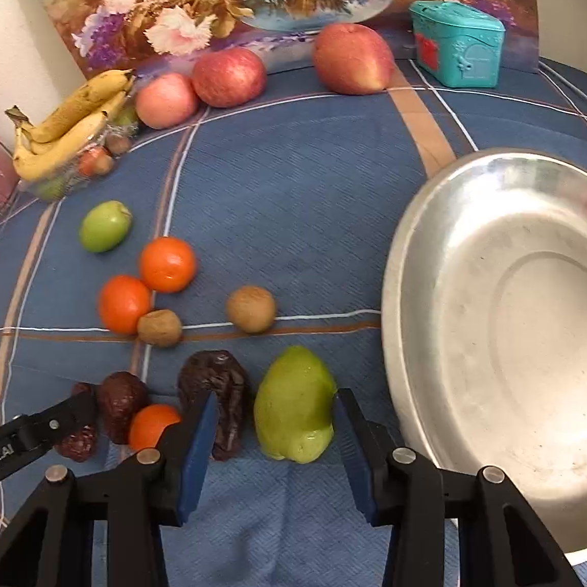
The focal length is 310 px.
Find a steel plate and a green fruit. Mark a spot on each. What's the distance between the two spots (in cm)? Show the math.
Steel plate: pixel (530, 303), depth: about 13.4 cm
Green fruit: pixel (294, 398), depth: about 13.0 cm
Offset in the image plane: about 14.4 cm
Depth offset = 13.4 - 13.0 = 0.4 cm
Total distance = sqrt(offset in the image plane^2 + depth offset^2) = sqrt(14.4^2 + 0.4^2) = 14.4 cm
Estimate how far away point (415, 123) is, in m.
0.193
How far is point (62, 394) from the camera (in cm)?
20.7
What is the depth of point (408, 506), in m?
0.055
